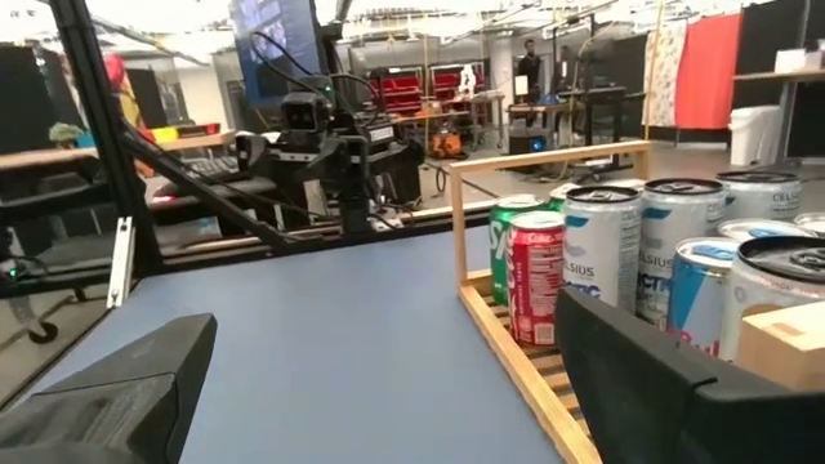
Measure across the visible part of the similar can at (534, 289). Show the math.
Real size ≈ 12.2 cm
Edges: (533, 344), (536, 211)
Size in pixels = √((536 − 533)² + (344 − 211)²) = 133 px
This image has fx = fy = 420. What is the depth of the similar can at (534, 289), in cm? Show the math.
Distance from the camera = focal length × real size / size in pixels = 420 × 12.2 / 133 = 38.5 cm
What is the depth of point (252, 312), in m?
0.543
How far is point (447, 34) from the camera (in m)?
4.644
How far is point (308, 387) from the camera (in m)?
0.381
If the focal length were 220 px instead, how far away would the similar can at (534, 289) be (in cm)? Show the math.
Distance from the camera = focal length × real size / size in pixels = 220 × 12.2 / 133 = 20.2 cm
